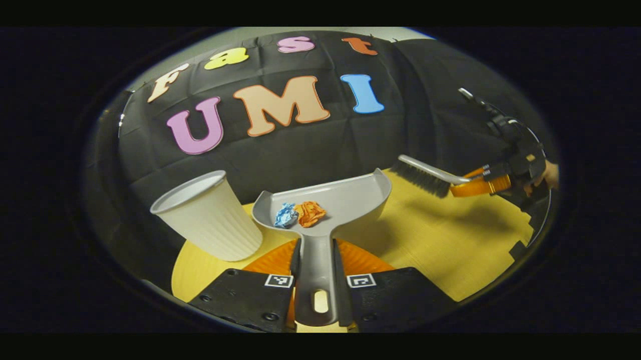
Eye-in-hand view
Is the surface at [252, 254] nearer to the camera than the surface at [255, 271], or the other way round?
The surface at [255, 271].
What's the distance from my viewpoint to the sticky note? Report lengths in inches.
No sticky note in this image.
The ribbed off-white plastic garbage bin or the surface at [371, 269], farther from camera?
The ribbed off-white plastic garbage bin.
